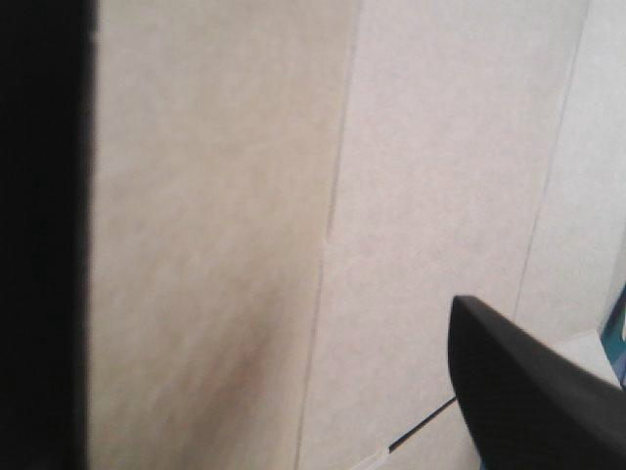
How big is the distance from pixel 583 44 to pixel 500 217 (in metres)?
0.105

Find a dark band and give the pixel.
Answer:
[39, 236]

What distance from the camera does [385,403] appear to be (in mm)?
219

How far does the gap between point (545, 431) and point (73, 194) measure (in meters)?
0.093

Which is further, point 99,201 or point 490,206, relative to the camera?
point 490,206

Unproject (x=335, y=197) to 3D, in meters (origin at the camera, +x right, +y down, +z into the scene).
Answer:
(0.008, -0.004, 0.157)

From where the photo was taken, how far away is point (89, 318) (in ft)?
0.344

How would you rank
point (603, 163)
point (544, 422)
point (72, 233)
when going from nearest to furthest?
point (544, 422) < point (72, 233) < point (603, 163)

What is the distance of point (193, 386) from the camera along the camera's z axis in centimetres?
13.1

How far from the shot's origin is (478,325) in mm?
100

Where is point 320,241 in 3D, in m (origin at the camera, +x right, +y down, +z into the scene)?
(0.004, 0.010, 0.157)

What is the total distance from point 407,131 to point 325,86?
1.82 inches

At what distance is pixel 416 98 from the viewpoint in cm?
17.3

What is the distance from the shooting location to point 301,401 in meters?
0.170

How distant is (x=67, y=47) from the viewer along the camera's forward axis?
3.49 inches

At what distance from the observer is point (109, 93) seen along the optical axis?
3.80 inches

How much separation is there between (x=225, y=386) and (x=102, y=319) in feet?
0.158

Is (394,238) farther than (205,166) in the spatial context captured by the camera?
Yes
